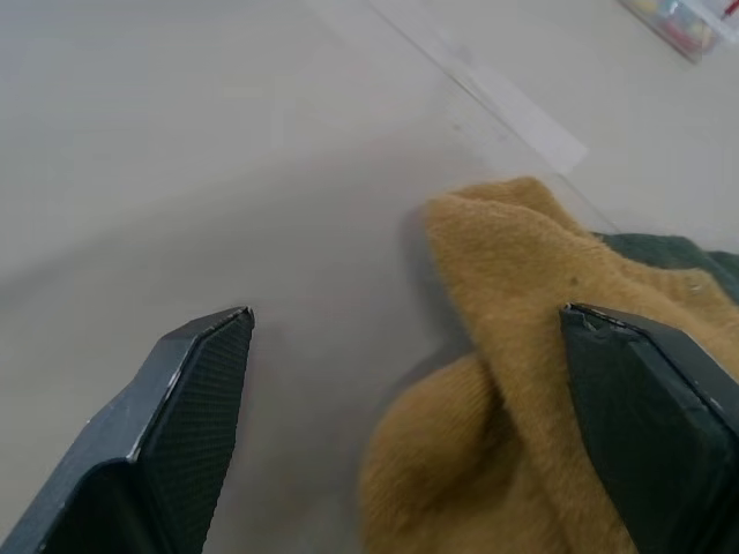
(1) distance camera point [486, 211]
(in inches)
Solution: about 4.5in
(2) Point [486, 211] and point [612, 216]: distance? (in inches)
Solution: about 4.0in
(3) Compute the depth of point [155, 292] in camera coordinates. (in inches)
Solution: about 4.1in
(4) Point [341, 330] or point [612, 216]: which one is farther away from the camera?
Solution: point [612, 216]
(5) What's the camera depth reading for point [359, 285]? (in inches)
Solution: about 4.9in
